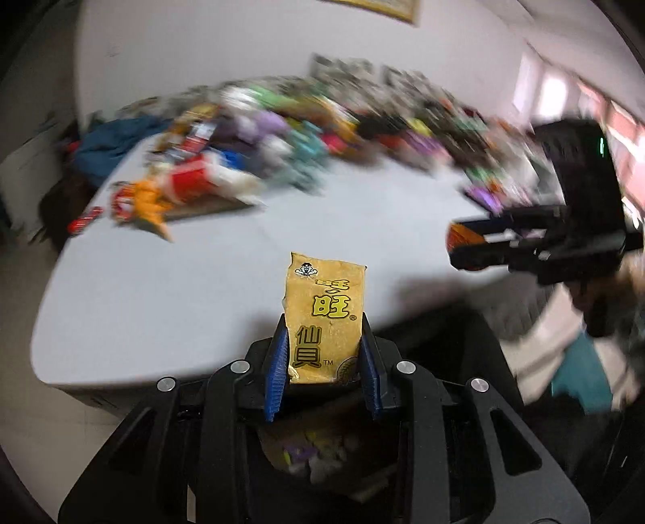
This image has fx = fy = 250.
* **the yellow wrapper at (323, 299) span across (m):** 0.033
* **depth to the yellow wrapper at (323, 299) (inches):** 4.3
